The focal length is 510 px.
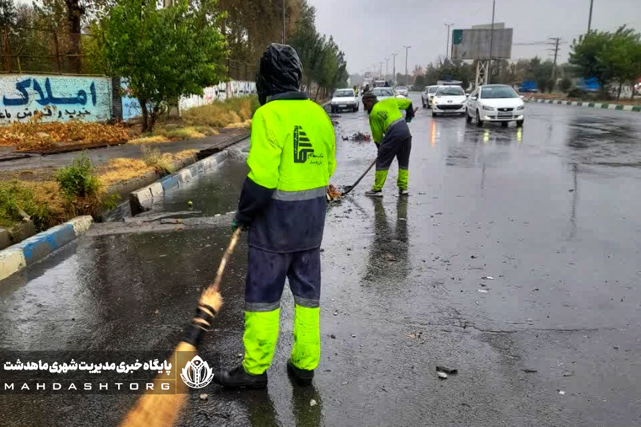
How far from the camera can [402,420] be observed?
8.57ft

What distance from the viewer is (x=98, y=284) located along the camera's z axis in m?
4.52

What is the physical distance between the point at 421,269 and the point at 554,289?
114 cm

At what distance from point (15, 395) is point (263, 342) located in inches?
55.5

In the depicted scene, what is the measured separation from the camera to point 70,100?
16.6 meters

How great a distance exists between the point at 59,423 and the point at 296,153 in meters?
1.84

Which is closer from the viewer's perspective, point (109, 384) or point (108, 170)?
point (109, 384)

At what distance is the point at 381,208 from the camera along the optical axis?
24.0ft

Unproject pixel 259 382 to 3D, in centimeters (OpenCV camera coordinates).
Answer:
(-34, 96, 290)

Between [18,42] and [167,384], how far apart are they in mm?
15844

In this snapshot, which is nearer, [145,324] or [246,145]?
[145,324]

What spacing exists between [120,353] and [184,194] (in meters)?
5.43

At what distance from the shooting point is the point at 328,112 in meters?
34.7

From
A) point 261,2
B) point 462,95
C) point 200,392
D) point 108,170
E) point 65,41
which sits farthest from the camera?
point 261,2

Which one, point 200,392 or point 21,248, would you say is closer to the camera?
point 200,392

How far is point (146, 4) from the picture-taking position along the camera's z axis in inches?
587

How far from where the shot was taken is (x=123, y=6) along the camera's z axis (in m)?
14.4

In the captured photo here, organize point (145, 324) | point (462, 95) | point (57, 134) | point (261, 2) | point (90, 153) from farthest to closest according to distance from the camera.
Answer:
point (261, 2), point (462, 95), point (57, 134), point (90, 153), point (145, 324)

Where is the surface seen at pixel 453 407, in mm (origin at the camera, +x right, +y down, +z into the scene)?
(705, 1031, 2725)

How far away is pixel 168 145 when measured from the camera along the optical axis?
14.2m

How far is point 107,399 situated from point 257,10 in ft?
112

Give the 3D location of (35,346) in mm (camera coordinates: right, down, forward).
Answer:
(-1875, 878, 3375)

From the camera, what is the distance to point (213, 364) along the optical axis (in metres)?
3.15
